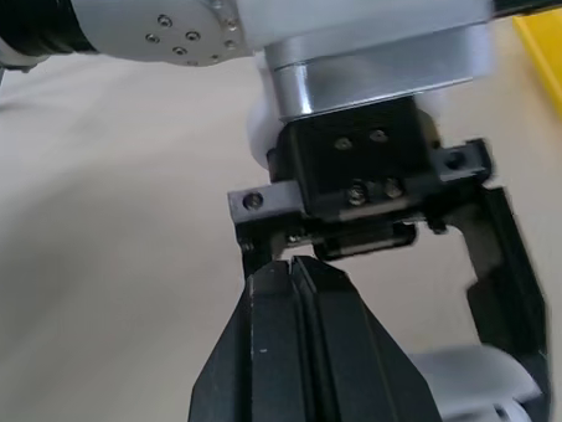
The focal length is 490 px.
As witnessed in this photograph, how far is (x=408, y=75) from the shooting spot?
10.8 cm

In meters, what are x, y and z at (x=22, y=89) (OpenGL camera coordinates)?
(-0.173, 0.081, -0.323)

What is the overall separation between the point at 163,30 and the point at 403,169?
0.11m

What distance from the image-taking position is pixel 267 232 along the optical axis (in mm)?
144

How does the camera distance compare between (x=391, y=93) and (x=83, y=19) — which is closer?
(x=391, y=93)

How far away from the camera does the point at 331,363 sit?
6.4 centimetres

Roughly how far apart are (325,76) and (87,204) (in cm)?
20.6

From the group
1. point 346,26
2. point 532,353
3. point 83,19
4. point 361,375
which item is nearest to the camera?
point 361,375

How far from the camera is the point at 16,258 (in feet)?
0.82

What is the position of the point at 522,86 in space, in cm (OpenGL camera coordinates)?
(16.4, 8.5, -33.9)

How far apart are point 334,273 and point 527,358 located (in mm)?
78

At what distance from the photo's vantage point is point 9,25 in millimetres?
192

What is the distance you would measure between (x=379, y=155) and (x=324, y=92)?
0.03 meters

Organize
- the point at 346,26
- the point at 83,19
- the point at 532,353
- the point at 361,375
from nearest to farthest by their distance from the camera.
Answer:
the point at 361,375, the point at 346,26, the point at 532,353, the point at 83,19

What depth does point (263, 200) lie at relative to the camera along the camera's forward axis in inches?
5.52

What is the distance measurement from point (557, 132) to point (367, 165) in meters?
0.24

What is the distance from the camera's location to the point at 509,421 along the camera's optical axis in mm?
120

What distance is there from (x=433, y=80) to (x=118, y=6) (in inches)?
4.91

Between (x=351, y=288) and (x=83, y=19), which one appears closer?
(x=351, y=288)

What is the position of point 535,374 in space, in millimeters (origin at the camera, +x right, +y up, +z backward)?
(67, -43, -128)

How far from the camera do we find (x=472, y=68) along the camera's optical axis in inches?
4.18

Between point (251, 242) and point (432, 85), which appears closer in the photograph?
point (432, 85)

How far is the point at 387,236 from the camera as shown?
0.514 feet
